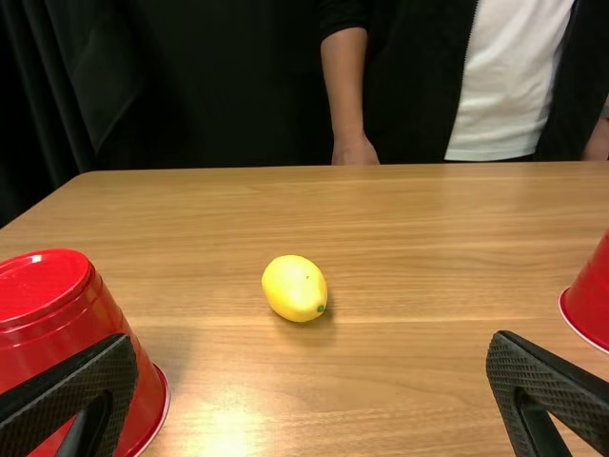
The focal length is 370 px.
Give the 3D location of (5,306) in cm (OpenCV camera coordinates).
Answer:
(-14.2, 3.7, 17.3)

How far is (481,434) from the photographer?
0.738 ft

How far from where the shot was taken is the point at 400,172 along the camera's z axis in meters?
0.581

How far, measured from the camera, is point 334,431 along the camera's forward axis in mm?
230

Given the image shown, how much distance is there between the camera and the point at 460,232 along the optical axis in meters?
0.425

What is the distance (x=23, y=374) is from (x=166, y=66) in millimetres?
569

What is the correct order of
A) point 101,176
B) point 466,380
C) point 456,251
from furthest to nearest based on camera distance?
point 101,176 > point 456,251 > point 466,380

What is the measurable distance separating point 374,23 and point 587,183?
39.6 centimetres

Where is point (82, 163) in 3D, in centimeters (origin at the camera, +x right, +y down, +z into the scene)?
(-40.5, -11.4, 66.4)

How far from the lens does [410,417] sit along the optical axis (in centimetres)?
23.6

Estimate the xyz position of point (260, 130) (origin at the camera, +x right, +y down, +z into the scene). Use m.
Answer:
(-0.086, -0.174, 0.675)

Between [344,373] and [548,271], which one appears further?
[548,271]

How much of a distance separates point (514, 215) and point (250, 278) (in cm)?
33.0

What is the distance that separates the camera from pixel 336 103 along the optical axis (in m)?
0.630

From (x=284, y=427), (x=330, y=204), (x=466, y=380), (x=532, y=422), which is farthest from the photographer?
(x=330, y=204)

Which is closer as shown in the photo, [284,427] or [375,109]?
[284,427]

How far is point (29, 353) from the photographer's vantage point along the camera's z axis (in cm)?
17.2

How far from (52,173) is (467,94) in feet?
2.395

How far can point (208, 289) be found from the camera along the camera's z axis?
353mm

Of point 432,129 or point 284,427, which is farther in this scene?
point 432,129

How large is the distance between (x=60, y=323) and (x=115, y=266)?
22.7 centimetres

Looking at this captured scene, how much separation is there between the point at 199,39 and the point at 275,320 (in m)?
0.503

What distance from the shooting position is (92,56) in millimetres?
591
